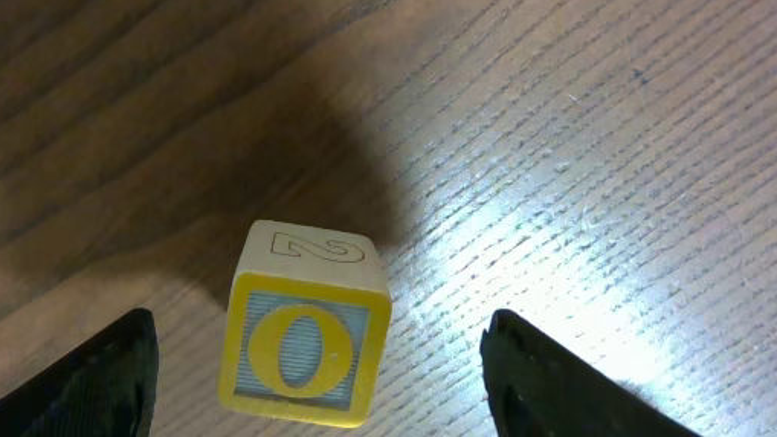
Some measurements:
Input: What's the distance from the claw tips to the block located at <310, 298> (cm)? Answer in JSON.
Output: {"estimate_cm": 1.1}
